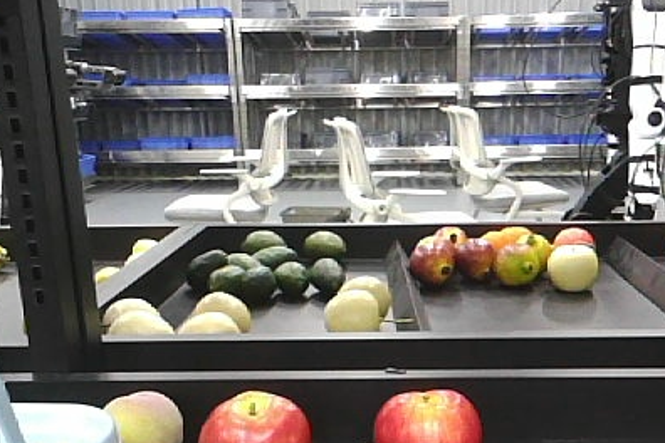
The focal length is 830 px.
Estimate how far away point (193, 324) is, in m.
1.026
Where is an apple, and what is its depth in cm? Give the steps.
Position in the image: (430, 425)
Endpoints: (375, 431), (482, 431)
Apparent span = 482 - 375 = 107 px
Real span ≈ 9.7 cm
Depth = focal length · real span / apparent span = 830 · 9.7 / 107 = 75.2 cm
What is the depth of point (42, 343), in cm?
87.9
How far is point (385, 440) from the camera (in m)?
0.742
